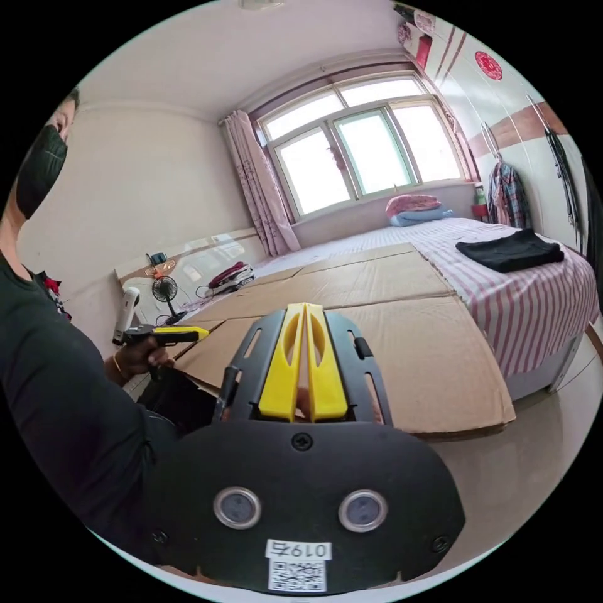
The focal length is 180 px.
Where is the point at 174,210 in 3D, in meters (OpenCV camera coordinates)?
(-1.528, -1.158, 1.602)

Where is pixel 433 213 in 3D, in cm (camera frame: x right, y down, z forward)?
(146.7, -105.2, 150.9)

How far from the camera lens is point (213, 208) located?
6.978ft

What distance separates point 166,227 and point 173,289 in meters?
0.958

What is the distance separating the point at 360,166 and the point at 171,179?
277.3 cm

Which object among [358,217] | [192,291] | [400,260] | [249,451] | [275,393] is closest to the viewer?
[249,451]

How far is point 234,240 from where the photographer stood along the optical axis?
233.6 cm

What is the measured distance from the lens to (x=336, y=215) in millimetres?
2394

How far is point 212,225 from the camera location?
2087 mm

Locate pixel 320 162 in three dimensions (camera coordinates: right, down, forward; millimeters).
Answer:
(299, -2434, 2403)

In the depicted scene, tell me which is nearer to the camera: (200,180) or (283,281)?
(283,281)

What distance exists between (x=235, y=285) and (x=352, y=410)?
158.4 cm

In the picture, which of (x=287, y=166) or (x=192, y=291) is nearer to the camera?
(x=192, y=291)

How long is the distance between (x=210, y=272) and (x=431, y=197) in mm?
2750

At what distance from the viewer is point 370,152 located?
2062 mm

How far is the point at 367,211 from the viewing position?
7.238 feet

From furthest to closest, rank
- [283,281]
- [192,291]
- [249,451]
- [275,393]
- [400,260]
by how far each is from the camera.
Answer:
[192,291] → [283,281] → [400,260] → [275,393] → [249,451]

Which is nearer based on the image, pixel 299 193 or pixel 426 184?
pixel 426 184

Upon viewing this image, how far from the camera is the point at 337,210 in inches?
92.97

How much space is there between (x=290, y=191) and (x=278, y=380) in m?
3.359

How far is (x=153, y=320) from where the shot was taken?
123.3 cm

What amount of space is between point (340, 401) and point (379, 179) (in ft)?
10.402

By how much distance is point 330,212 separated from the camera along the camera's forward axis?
7.904 ft
